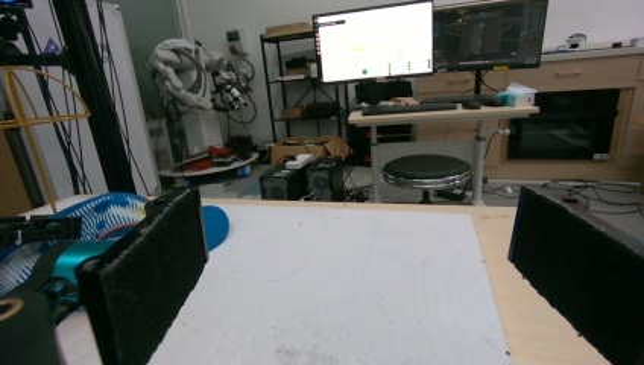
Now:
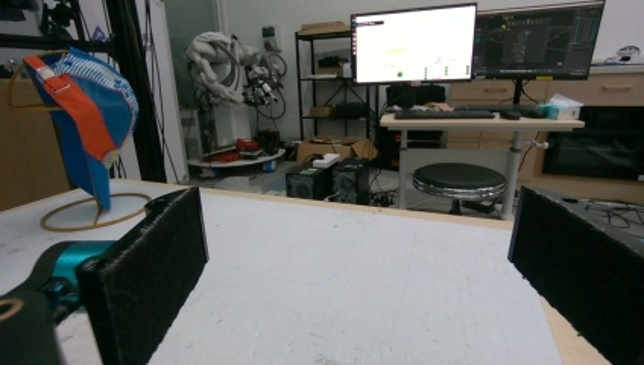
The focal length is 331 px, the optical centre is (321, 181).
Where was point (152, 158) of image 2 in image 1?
[119, 172]
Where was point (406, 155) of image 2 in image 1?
[376, 151]
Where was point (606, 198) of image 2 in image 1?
[567, 178]
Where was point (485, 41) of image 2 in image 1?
[443, 35]
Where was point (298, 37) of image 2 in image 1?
[263, 40]
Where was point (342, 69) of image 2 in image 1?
[310, 69]
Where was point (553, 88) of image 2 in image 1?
[511, 77]
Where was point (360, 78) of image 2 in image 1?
[326, 77]
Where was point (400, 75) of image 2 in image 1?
[365, 72]
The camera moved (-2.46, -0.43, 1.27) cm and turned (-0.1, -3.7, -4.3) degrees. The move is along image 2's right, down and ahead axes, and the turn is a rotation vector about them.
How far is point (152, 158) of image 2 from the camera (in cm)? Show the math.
In image 1: (119, 172)
Lens distortion: small
With the camera's turn undone = (119, 172) rotated by (0.1, 3.7, 4.3) degrees = (148, 158)
Parallax in x = 148 - 152 = -4 px, too small to triangulate
Estimated depth ≈ 146.9 cm
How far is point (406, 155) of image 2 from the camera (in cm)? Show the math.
In image 1: (376, 151)
Lens distortion: small
With the camera's turn undone = (376, 151) rotated by (0.1, 3.7, 4.3) degrees = (400, 155)
Parallax in x = 400 - 406 = -6 px, too small to triangulate
Estimated depth ≈ 185.8 cm
